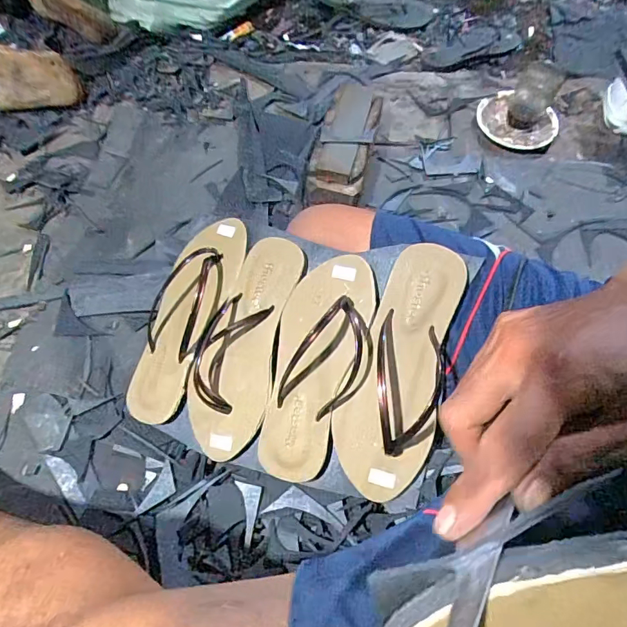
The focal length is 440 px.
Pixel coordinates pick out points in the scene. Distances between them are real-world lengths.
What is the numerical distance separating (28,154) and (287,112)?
42.0 centimetres

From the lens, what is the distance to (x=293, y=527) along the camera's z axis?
45.2cm

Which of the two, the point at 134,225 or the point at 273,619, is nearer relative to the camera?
the point at 273,619

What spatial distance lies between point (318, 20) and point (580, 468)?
3.342 feet

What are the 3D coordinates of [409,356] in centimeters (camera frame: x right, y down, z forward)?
(9.5, 4.2, 44.0)

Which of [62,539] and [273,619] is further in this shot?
[62,539]

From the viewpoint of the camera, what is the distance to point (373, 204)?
67.7cm

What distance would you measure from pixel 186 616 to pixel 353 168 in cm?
56.8

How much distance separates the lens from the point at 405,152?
73.2cm

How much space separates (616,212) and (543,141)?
0.176m

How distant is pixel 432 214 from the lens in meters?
0.675

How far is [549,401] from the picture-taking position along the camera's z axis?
179 millimetres

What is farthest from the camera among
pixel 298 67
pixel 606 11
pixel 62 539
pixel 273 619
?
pixel 606 11

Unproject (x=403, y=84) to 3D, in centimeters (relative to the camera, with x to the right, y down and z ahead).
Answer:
(17.1, -43.4, 83.4)

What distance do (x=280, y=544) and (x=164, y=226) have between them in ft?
1.491

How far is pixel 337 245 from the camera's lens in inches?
19.36

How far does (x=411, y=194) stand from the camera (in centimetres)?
69.2

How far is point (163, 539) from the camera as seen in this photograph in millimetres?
466

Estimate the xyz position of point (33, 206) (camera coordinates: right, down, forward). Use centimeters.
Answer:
(-41.3, -15.8, 66.1)

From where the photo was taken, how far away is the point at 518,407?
183 mm

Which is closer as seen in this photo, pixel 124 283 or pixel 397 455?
pixel 397 455

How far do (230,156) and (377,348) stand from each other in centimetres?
42.9

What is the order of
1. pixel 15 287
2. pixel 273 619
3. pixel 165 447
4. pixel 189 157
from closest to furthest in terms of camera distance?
pixel 273 619 → pixel 165 447 → pixel 15 287 → pixel 189 157
